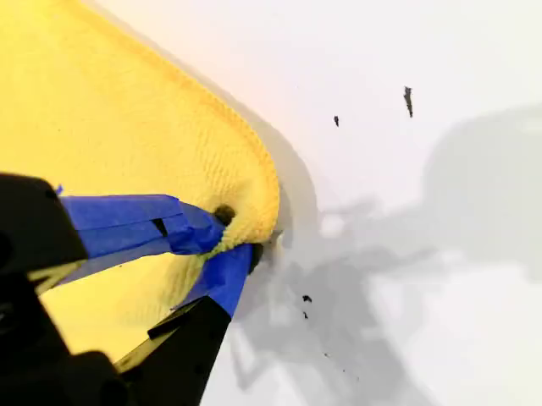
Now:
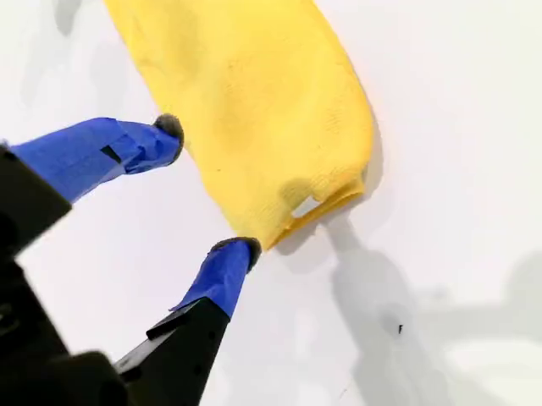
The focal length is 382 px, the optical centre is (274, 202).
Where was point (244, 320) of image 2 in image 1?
out of view
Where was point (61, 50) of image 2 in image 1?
out of view
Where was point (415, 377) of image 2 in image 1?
out of view
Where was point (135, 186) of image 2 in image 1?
out of view
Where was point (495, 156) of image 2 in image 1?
out of view
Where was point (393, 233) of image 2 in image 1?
out of view
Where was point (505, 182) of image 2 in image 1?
out of view
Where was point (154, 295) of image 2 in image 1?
out of view
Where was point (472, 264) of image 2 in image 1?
out of view
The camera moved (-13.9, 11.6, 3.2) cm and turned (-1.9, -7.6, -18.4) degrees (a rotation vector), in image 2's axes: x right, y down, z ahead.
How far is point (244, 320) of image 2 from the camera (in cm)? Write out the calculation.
Match in image 1: out of view, so can't triangulate
Depth by eye ≈ 26.0 cm
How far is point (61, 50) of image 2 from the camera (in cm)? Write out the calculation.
Match in image 1: out of view, so can't triangulate
Depth by eye ≈ 39.5 cm
